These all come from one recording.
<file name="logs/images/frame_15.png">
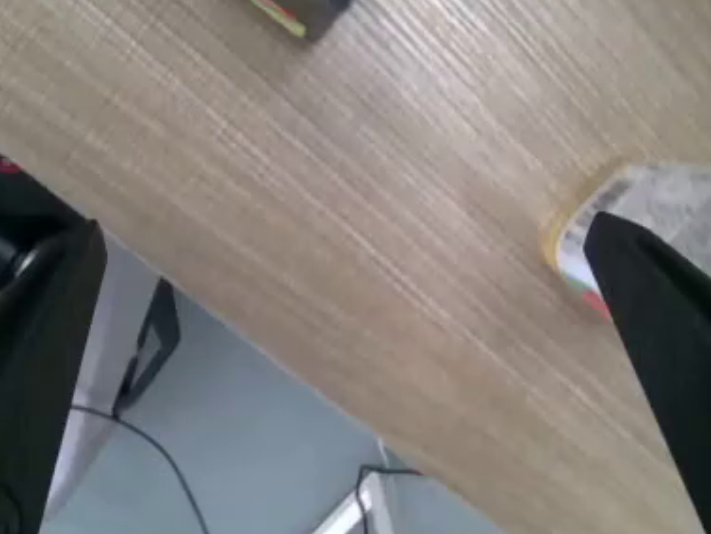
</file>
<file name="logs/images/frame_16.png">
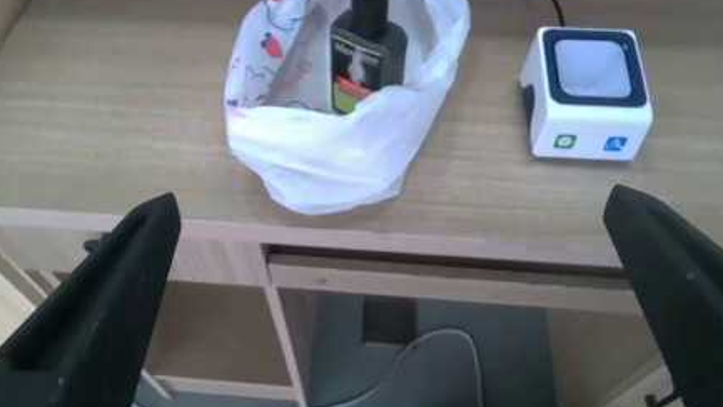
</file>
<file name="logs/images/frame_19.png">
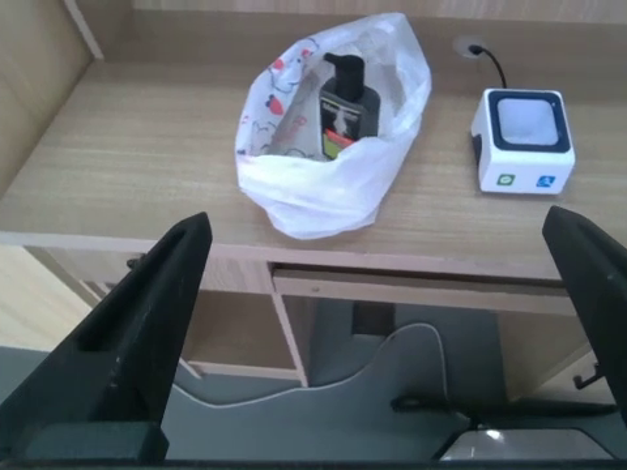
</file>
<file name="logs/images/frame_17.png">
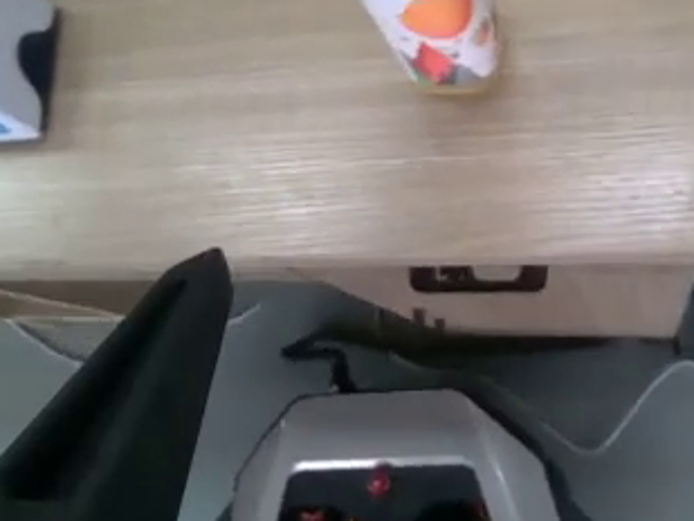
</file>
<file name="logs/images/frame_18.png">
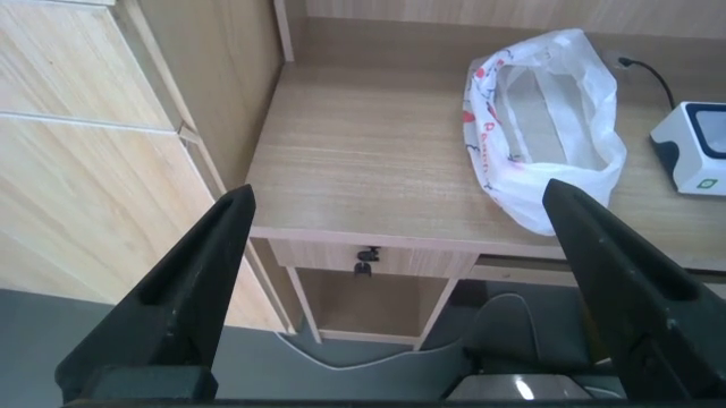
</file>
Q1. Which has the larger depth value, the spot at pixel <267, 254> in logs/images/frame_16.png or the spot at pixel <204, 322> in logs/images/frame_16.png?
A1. the spot at pixel <204, 322> in logs/images/frame_16.png

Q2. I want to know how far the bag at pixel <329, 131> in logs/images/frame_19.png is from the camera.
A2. roughly 505 millimetres

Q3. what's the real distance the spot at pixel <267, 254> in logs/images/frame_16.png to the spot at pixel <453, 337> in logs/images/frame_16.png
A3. roughly 720 millimetres

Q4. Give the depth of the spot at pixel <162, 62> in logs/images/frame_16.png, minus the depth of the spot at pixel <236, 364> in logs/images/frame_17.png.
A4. -725 millimetres

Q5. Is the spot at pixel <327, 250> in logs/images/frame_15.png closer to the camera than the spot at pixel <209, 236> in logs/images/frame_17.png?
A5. yes

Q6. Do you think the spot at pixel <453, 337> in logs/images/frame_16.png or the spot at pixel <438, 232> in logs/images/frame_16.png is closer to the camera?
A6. the spot at pixel <438, 232> in logs/images/frame_16.png

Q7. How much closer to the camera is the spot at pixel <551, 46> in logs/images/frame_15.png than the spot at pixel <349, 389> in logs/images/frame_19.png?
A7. 823 millimetres

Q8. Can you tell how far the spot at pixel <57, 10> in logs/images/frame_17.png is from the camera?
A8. roughly 621 millimetres

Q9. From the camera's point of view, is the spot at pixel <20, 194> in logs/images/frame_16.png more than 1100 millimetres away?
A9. no

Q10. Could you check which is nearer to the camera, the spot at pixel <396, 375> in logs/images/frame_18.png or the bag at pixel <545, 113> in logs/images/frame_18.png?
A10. the bag at pixel <545, 113> in logs/images/frame_18.png

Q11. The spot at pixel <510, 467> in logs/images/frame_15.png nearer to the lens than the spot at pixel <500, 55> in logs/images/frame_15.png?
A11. no

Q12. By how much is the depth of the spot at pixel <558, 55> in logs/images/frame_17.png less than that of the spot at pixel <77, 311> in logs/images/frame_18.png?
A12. 711 millimetres

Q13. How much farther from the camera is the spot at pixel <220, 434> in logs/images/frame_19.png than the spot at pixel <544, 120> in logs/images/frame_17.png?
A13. 583 millimetres

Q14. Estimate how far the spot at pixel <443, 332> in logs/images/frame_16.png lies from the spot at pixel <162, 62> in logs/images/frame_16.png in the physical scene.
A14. roughly 827 millimetres

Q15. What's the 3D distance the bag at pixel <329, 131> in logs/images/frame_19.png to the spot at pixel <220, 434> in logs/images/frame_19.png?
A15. roughly 847 millimetres

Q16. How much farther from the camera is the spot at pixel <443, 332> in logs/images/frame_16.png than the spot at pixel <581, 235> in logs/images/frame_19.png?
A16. 1066 millimetres

